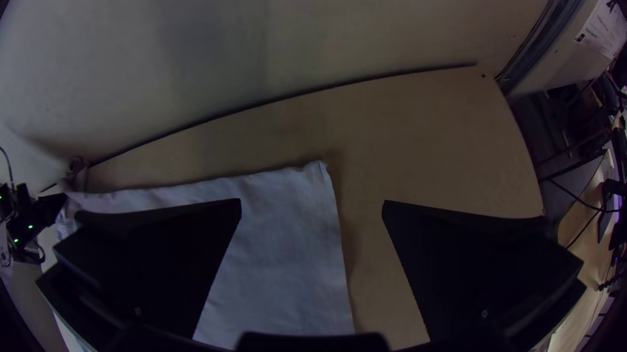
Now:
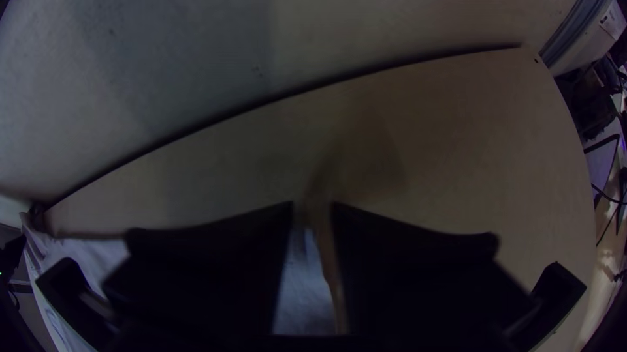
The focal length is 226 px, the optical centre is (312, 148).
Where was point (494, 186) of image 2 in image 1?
[421, 154]
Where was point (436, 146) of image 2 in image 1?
[380, 127]
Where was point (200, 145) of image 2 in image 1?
[244, 119]
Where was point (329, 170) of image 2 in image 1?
[317, 134]
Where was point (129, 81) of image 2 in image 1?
[209, 77]
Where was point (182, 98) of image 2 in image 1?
[236, 91]
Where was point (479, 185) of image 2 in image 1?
[409, 151]
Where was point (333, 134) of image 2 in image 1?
[321, 117]
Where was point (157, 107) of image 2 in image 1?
[220, 94]
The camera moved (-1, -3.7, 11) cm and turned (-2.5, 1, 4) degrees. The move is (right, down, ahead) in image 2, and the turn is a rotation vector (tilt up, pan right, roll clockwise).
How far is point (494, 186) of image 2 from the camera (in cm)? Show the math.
In image 1: (421, 154)
Lens distortion: too large to triangulate
Estimated depth ≈ 11.2 cm
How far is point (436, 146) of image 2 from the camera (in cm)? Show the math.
In image 1: (380, 127)
Lens distortion: too large to triangulate
Estimated depth ≈ 12.4 cm
